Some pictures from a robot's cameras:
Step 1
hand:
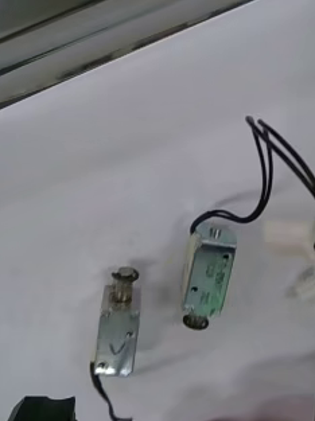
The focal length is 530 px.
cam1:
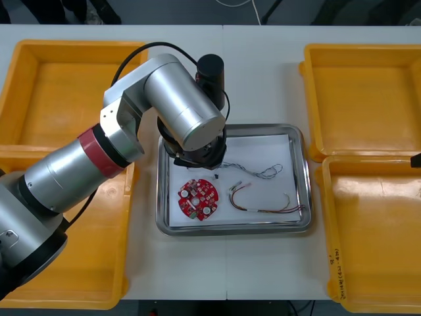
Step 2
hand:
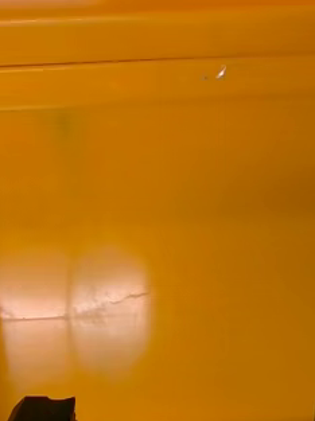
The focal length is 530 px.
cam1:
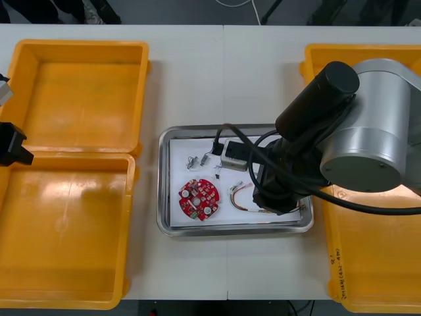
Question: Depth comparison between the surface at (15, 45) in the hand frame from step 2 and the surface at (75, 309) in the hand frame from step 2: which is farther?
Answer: the surface at (75, 309) in the hand frame from step 2

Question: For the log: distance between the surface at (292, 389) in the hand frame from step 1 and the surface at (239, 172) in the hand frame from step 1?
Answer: about 0.071 m

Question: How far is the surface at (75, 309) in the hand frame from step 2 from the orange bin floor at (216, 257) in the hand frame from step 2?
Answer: about 0.082 m

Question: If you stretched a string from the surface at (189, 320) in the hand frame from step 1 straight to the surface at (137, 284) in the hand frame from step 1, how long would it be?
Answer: about 0.017 m

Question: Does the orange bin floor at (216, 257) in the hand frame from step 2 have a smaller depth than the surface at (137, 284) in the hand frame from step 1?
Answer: no

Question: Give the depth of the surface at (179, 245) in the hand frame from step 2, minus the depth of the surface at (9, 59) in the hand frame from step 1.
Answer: 0.174 m

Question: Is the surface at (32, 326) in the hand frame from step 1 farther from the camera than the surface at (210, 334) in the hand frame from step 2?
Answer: no

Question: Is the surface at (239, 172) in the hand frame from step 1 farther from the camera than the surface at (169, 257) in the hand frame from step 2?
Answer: no

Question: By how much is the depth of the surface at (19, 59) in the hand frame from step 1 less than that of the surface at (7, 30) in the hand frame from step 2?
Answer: 0.062 m

